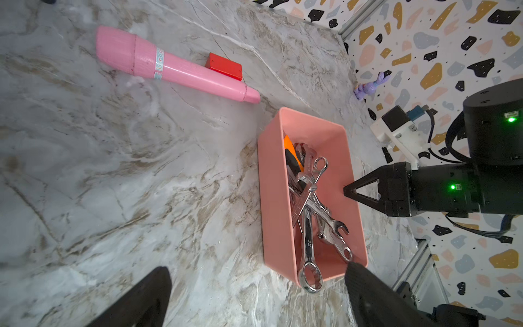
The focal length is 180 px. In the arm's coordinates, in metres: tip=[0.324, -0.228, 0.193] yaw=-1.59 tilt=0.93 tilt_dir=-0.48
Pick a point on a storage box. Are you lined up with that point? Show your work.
Storage box: at (306, 128)
Where the gripper would land if lowered straight down: (187, 252)
Error right in the picture ≈ 0.166 m
Error up in the picture ≈ 0.188 m
Picture right, in the arm's axes = (cos(yaw), sin(yaw)) = (cos(-1.59), sin(-1.59)) = (-0.019, -1.000)
Picture up, in the arm's axes = (-sin(yaw), cos(yaw)) = (1.000, -0.019)
Move = error right · picture right + error up · picture up = 0.166 · (-0.019, -1.000) + 0.188 · (1.000, -0.019) = (0.185, -0.170) m
Goal = tip + move = (0.324, -0.228) + (0.185, -0.170) = (0.509, -0.398) m
Length of the move = √(0.185² + (-0.170)²) = 0.251 m
Lined up (within 0.02 m)? 0.251 ≥ 0.02, so no
